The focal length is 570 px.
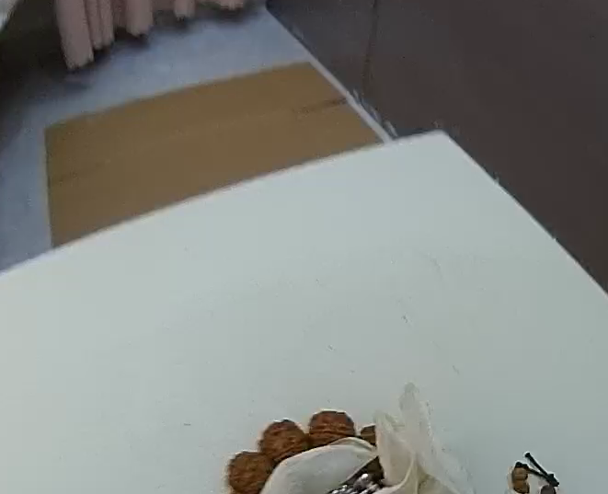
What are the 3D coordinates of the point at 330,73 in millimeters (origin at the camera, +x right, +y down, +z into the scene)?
(49, -442, 1396)

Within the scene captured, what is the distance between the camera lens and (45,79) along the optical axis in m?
1.44

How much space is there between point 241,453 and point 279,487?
0.02 meters

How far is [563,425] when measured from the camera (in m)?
0.21

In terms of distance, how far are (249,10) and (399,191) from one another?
1.61 meters

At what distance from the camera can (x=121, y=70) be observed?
144.4 centimetres

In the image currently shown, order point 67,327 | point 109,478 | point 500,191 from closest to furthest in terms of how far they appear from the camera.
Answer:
point 109,478 < point 67,327 < point 500,191

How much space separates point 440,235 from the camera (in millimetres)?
296

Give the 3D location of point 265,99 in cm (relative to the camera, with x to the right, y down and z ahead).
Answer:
(-10.2, -34.5, 130.4)

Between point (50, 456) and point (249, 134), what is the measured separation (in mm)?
1035

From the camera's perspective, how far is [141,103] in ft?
4.30

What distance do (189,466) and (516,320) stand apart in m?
0.16

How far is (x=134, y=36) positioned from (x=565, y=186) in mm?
1356

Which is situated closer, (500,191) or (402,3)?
(500,191)

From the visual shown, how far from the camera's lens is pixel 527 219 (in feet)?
1.01

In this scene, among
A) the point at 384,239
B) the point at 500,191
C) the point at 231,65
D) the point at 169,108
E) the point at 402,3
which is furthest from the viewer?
the point at 231,65

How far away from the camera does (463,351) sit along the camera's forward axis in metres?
0.24

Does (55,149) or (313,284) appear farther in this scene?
(55,149)

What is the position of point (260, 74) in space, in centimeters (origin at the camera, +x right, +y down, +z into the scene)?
(-12.6, -43.8, 140.2)

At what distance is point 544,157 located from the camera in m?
0.77

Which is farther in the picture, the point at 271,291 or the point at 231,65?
the point at 231,65

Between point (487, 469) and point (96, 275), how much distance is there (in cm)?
21.0

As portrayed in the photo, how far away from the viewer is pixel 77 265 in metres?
0.28
